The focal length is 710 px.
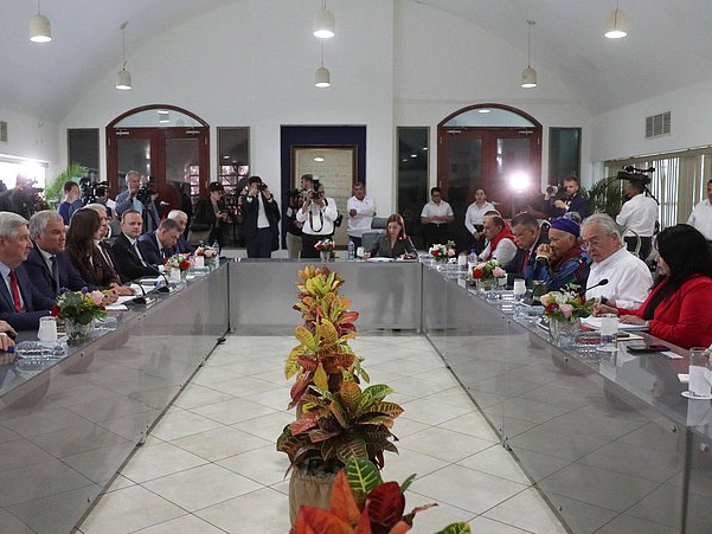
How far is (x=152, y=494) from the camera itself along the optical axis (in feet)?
10.1

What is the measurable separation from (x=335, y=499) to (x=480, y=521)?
2.28 m

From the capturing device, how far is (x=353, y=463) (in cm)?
101

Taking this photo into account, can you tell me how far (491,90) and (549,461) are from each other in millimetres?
9820

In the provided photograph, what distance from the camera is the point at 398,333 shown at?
7043 mm

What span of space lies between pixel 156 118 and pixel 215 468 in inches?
369

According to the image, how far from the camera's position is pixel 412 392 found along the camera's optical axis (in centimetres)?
485

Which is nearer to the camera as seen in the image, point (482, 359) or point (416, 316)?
point (482, 359)

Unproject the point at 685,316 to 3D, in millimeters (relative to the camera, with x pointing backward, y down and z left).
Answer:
(-3166, 212, -1403)

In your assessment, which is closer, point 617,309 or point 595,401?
point 595,401

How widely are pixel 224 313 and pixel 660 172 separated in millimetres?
6634

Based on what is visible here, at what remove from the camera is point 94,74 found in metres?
11.1

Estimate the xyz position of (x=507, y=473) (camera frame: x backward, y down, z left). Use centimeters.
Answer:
(-345, 98, -71)

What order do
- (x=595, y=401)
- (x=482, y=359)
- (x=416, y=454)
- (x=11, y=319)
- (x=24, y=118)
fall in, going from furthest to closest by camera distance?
(x=24, y=118) > (x=482, y=359) > (x=416, y=454) > (x=11, y=319) > (x=595, y=401)

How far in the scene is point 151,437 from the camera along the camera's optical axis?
3.83 m

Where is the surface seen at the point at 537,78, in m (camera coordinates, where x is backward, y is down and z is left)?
(-11.99, -3.11, -2.97)

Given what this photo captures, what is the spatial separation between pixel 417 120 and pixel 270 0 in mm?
3077

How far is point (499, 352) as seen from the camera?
394 cm

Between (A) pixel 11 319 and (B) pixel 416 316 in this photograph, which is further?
(B) pixel 416 316

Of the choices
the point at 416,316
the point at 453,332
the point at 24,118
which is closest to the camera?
the point at 453,332

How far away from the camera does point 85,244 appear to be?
15.1 feet

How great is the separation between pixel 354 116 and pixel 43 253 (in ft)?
26.8

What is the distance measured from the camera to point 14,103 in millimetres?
9786
